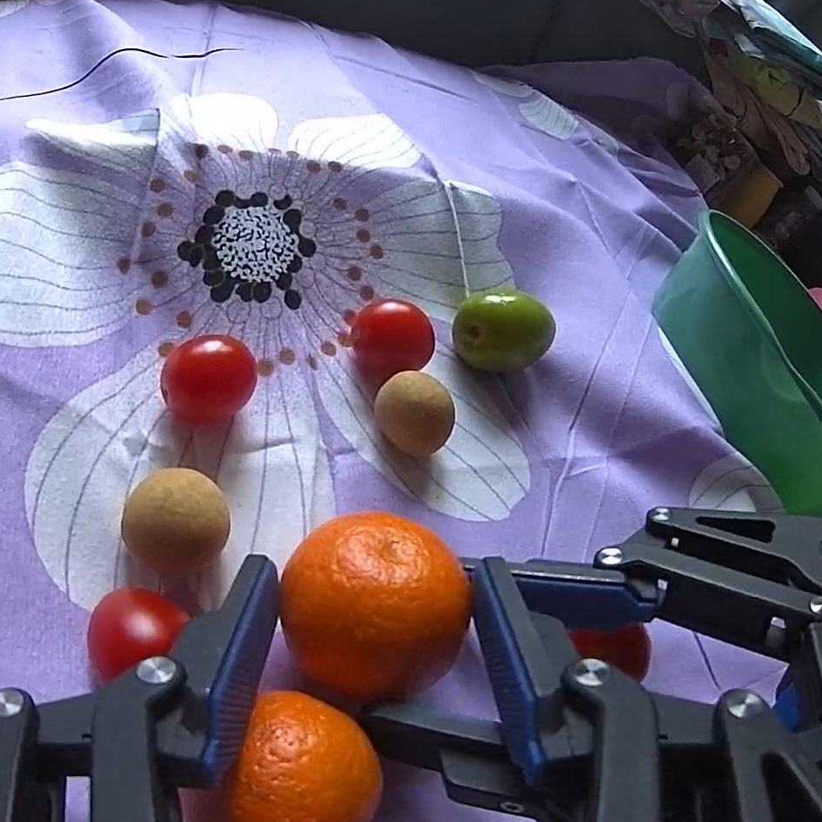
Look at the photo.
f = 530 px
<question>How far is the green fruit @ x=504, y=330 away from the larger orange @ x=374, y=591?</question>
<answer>4.8 in</answer>
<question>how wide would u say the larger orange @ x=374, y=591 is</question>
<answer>1.6 in</answer>
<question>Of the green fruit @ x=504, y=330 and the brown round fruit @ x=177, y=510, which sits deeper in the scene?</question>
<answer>the green fruit</answer>
